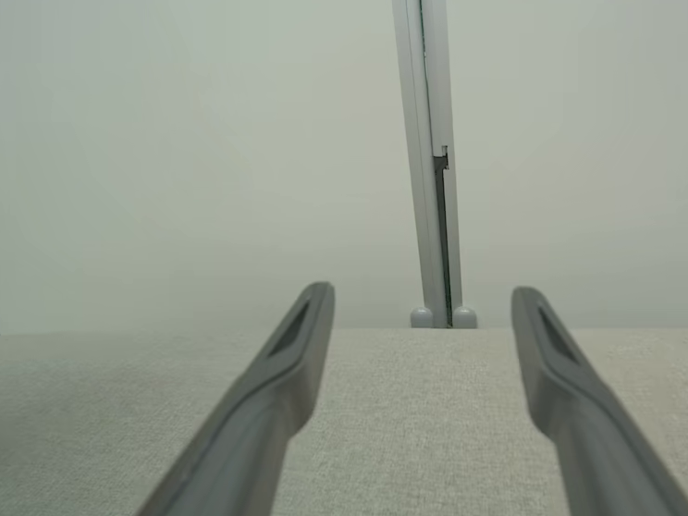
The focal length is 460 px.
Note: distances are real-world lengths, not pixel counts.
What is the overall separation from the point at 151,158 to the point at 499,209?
568 millimetres

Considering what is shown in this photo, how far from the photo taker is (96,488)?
306 mm

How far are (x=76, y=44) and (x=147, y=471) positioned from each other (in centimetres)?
71.4

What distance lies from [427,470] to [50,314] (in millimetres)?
1005

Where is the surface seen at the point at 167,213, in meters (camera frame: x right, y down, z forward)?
(-0.294, -0.076, 0.833)

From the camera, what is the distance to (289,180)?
2.399ft

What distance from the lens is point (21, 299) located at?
1039mm

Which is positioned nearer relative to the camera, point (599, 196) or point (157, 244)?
point (599, 196)

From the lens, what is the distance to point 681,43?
47.8 cm

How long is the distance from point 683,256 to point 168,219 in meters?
0.82

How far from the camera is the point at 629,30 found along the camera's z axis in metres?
0.50

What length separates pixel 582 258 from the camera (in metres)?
0.61

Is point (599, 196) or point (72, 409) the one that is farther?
point (599, 196)

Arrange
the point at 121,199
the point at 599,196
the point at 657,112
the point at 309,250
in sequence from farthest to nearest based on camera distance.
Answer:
1. the point at 121,199
2. the point at 309,250
3. the point at 599,196
4. the point at 657,112

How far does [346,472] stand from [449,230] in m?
0.46

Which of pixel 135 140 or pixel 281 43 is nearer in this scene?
pixel 281 43

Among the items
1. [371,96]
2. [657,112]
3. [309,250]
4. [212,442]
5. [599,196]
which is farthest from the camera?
[309,250]

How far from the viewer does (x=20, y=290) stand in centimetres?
103.2

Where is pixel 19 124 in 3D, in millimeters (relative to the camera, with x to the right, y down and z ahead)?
(-548, -228, 869)

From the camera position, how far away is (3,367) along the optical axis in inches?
20.56

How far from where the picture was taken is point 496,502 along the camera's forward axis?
0.753 ft

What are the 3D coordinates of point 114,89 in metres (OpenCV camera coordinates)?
(-0.354, -0.264, 0.780)

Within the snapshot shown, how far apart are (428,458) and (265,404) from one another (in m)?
0.23
